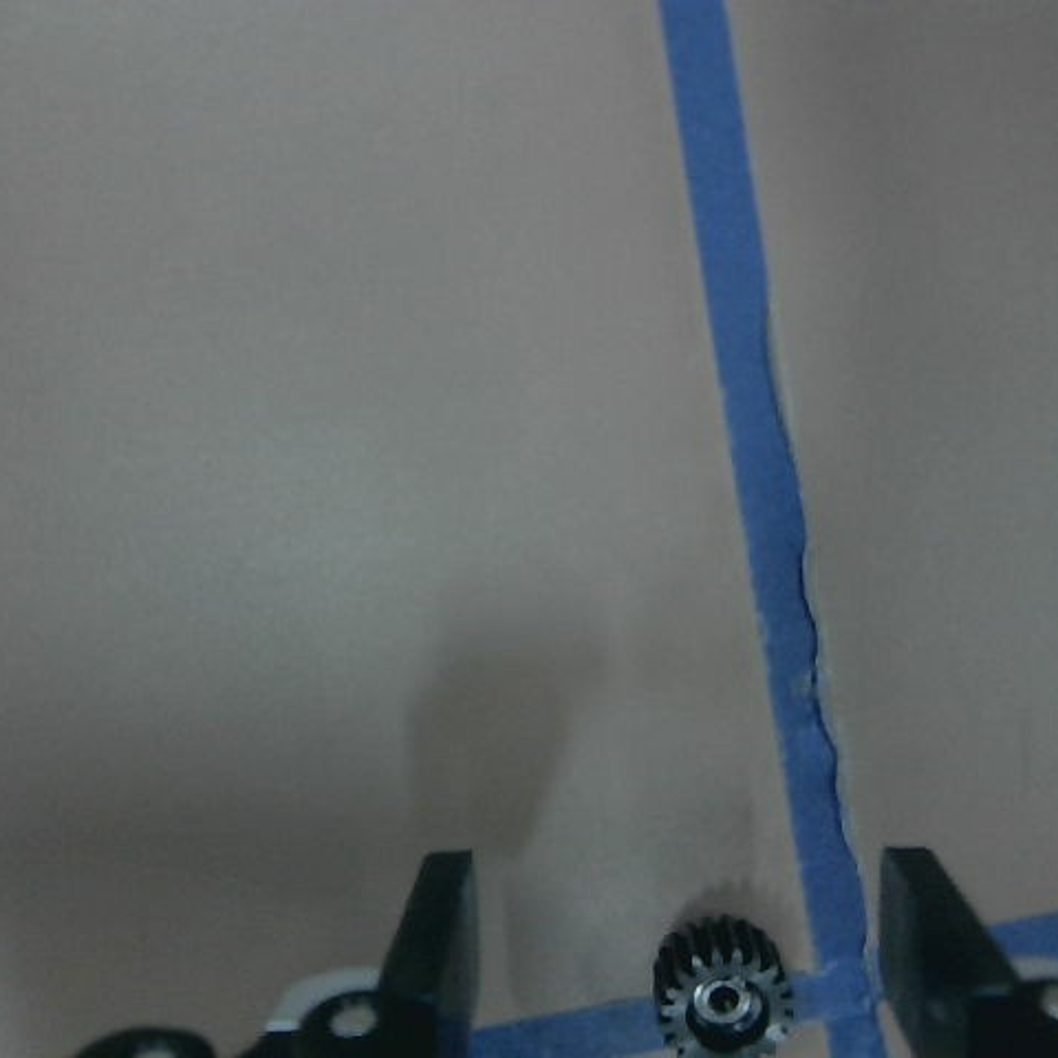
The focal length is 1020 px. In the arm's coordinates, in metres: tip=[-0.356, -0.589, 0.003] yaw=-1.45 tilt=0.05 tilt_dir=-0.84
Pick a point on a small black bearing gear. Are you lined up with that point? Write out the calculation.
Small black bearing gear: at (721, 995)
Spot straight below the gripper: (670, 876)
Error right in the image ≈ 0.007 m
Error up in the image ≈ -0.018 m
Image right, in the arm's axes = (cos(yaw), sin(yaw)) = (cos(-1.45), sin(-1.45)) = (0.121, -0.993)
Image up, in the arm's axes = (-sin(yaw), cos(yaw)) = (0.993, 0.121)
Move = error right × image right + error up × image up = 0.007 × (0.121, -0.993) + (-0.018) × (0.993, 0.121) = (-0.017, -0.009) m
New position = tip + move = (-0.356, -0.589) + (-0.017, -0.009) = (-0.373, -0.598) m
Distance to move = √((-0.017)² + (-0.009)²) = 0.019 m
Lined up (within 0.02 m)? 0.019 < 0.02, so yes
